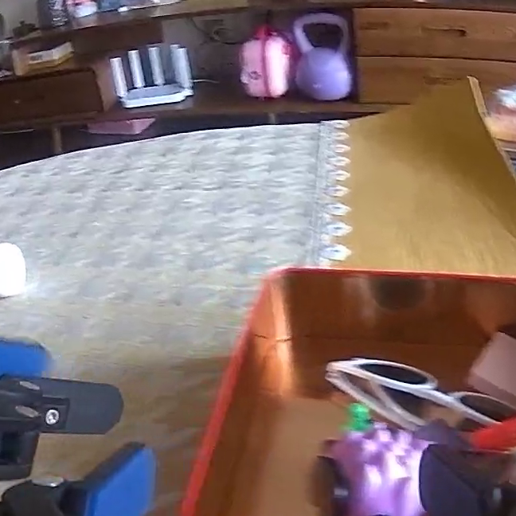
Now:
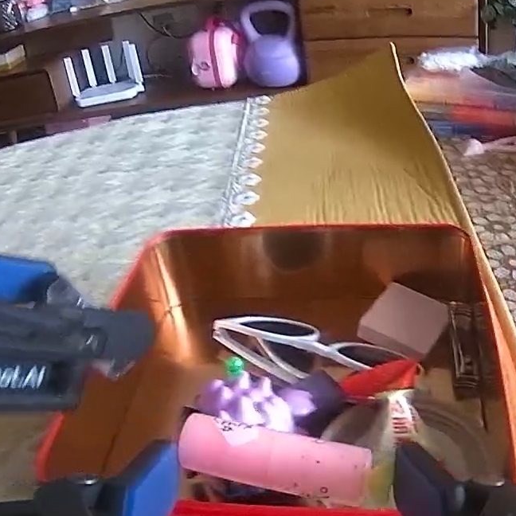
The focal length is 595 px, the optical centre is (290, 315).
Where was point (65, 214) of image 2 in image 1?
[145, 231]
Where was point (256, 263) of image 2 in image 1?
[361, 304]
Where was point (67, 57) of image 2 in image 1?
[115, 57]
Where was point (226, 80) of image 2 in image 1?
[276, 90]
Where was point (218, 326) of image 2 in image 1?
[334, 369]
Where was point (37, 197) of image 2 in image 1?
[111, 209]
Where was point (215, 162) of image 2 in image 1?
[298, 187]
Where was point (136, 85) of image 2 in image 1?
[184, 89]
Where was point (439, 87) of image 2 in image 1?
out of view
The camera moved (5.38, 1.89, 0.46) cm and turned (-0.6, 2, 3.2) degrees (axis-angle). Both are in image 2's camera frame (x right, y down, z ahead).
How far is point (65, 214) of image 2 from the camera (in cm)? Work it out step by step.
Same point in image 1: (145, 231)
Lens distortion: too large to triangulate
Estimated depth ≈ 51.3 cm
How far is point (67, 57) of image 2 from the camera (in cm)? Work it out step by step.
Same point in image 1: (115, 57)
Lens distortion: too large to triangulate
Estimated depth ≈ 176.7 cm
